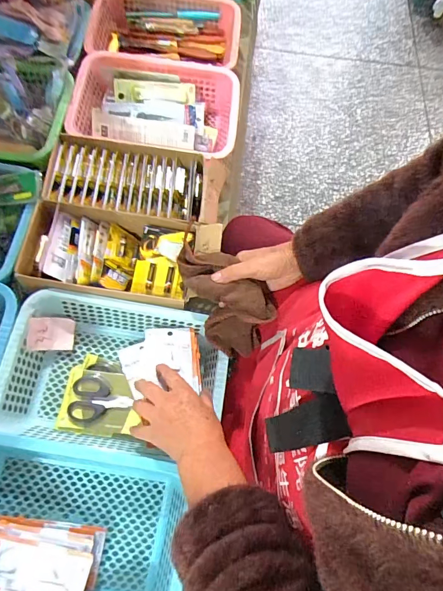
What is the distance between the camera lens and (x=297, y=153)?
4.372 feet

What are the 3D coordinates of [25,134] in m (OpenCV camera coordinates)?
(-0.347, -0.286, 0.689)

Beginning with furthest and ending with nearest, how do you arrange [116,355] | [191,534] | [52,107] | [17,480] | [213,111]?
[213,111] → [52,107] → [116,355] → [17,480] → [191,534]

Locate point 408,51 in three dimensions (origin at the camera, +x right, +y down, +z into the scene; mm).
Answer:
(771, -1005, 1561)

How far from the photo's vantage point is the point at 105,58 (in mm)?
739

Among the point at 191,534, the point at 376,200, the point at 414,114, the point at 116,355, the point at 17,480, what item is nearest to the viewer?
the point at 191,534

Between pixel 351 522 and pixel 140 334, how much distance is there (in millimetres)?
526

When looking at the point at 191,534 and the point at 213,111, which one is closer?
the point at 191,534

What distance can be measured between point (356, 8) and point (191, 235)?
1673 millimetres

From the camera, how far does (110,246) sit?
2.046 ft

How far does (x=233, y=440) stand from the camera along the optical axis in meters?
0.661

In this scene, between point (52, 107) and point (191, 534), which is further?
point (52, 107)

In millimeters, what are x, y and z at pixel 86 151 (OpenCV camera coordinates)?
(-235, -251, 673)

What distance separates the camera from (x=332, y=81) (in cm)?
148.3

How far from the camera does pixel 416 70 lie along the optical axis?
4.990ft

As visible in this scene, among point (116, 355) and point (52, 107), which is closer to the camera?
point (116, 355)

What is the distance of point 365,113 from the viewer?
1.425 metres

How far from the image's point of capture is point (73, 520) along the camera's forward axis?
1.750 ft

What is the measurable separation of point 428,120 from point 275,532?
1.581m

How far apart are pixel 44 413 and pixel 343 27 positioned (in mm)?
1817

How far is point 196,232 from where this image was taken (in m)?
0.617

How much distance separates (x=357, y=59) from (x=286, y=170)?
66.1cm

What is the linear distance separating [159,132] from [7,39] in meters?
0.337
